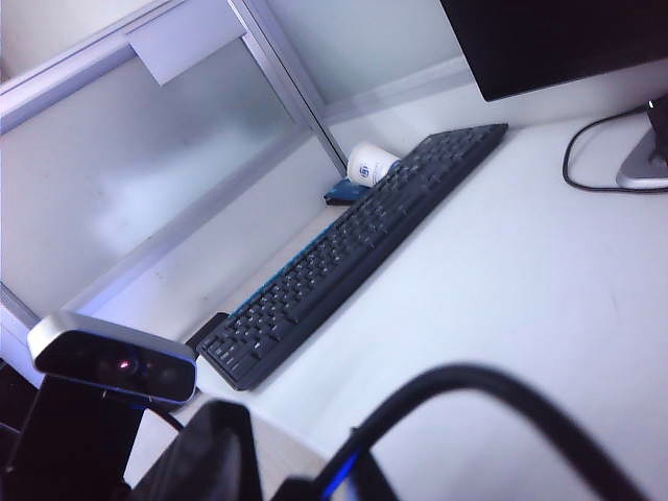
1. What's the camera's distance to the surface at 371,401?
13.9 in
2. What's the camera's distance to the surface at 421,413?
12.6 in
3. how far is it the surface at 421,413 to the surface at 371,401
1.8 in
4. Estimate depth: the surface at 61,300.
28.0 in
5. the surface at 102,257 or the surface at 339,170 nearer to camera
the surface at 102,257
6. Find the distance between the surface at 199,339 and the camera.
27.6 in
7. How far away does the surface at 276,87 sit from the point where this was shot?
33.4 in
